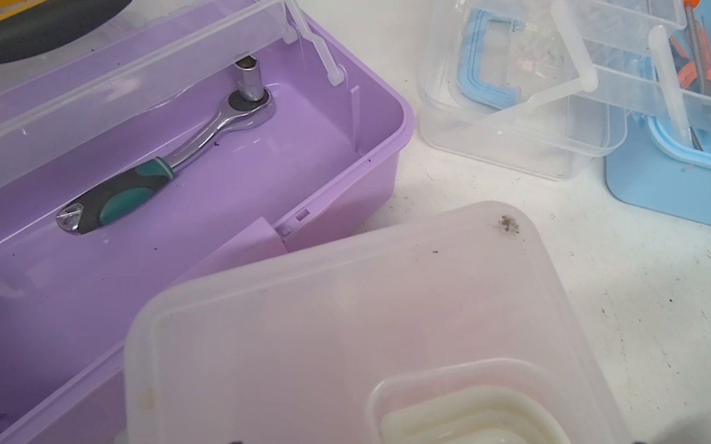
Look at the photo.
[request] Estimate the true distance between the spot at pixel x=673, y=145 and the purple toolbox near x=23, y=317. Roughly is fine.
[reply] About 422 mm apart.
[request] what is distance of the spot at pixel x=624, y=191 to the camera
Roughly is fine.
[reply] Somewhere near 289 mm.
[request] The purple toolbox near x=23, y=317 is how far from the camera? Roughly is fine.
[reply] I'd estimate 248 mm.
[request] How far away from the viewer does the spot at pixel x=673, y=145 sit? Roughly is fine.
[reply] Estimated at 232 mm.
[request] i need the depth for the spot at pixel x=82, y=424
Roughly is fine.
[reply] Roughly 183 mm.
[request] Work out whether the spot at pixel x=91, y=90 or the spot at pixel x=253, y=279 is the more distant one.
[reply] The farther one is the spot at pixel x=91, y=90.
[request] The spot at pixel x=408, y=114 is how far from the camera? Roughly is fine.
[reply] Close to 232 mm.
